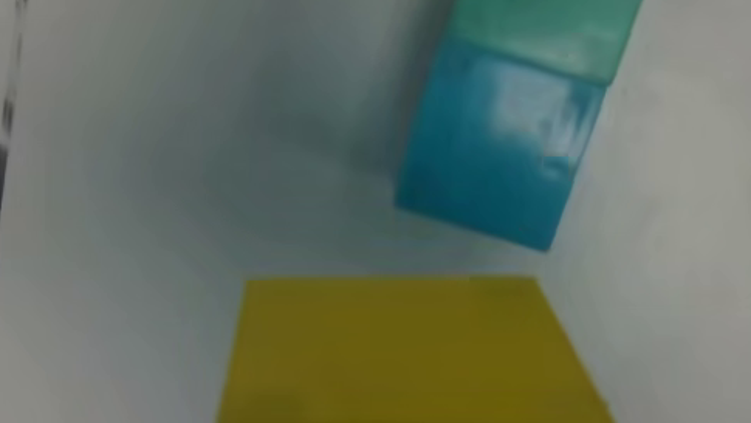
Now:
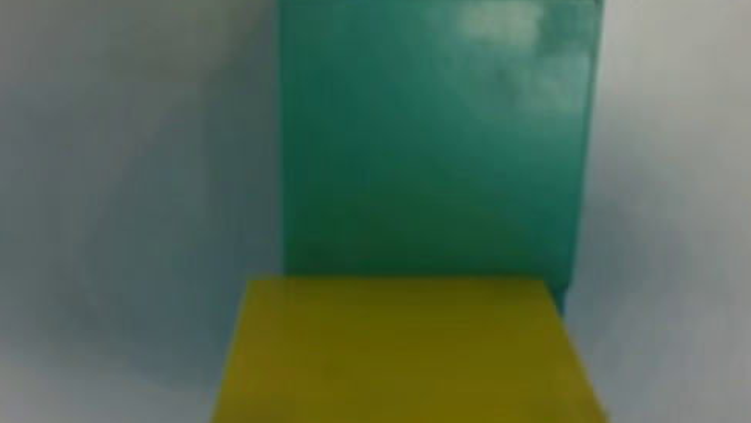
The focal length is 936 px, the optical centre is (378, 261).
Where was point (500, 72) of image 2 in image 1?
out of view
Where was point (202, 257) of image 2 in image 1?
[374, 62]
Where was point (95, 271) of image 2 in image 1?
[304, 53]
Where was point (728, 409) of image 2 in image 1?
[693, 264]
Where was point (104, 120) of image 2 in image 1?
out of view
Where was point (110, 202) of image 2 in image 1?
[330, 8]
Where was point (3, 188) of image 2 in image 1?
out of view
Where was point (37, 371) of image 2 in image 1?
[244, 115]
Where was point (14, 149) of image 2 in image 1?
out of view
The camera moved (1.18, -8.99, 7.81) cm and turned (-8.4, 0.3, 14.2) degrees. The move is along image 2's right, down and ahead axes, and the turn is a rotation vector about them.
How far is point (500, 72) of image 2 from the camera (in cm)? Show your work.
In image 1: out of view, so can't triangulate
Estimated depth ≈ 12.5 cm
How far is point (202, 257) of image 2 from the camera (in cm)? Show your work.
In image 1: (374, 62)
Lens distortion: small
With the camera's turn undone = (374, 62) rotated by (8.4, -0.3, -14.2) degrees = (301, -78)
Parallax in y = -78 - 257 = -335 px
Pixels from centre = -78 - 261 = -339 px
Depth = (focal length · move down - pixels from centre · move ahead) / parallax = (936 · (-8.99) - (-339) · 7.81) / (-335) = (-8414.64 - (-2647.59)) / (-335) = -5767.05 / (-335) = 17.2 cm
